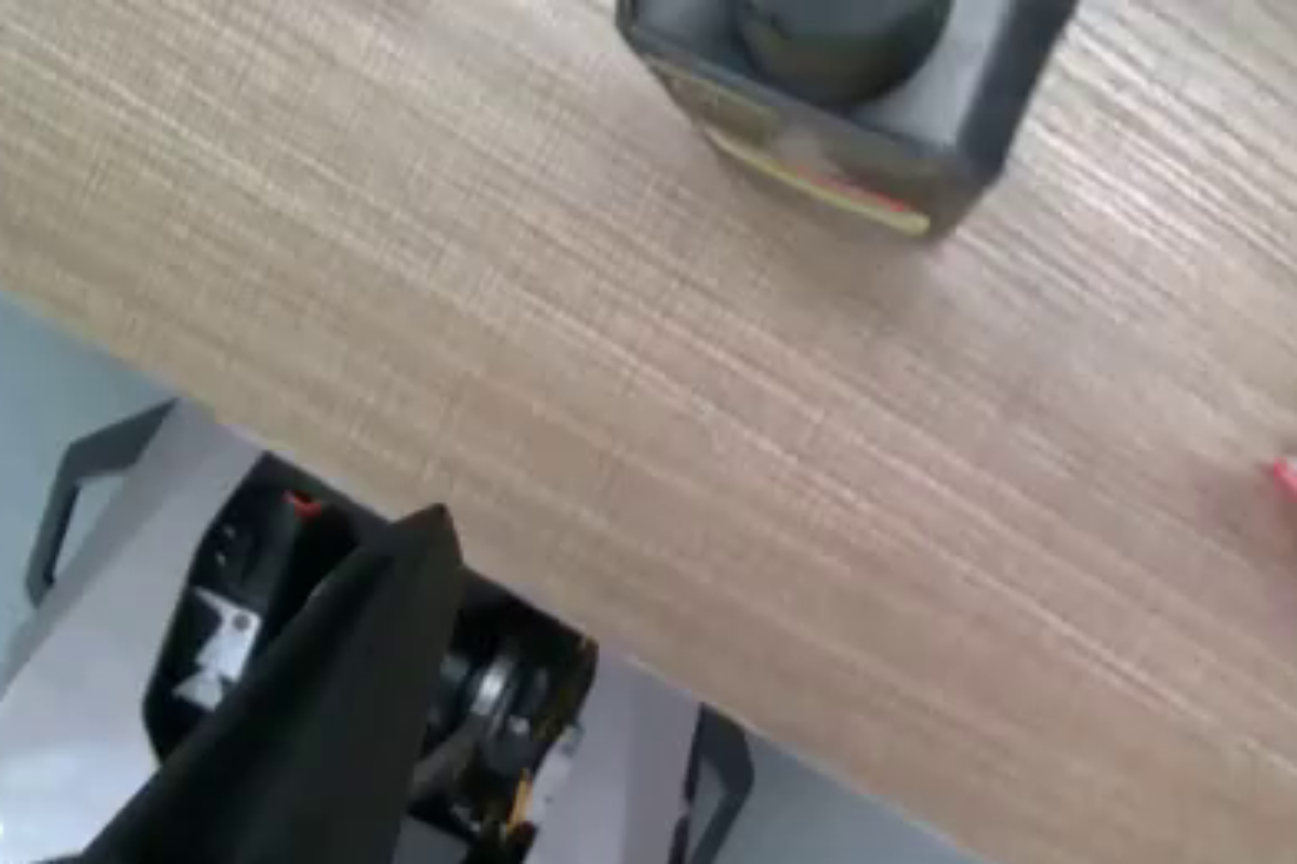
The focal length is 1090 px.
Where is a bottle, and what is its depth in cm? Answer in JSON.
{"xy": [832, 81], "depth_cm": 15.4}
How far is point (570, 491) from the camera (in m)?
0.275
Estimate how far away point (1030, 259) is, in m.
0.256
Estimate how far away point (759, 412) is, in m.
0.268
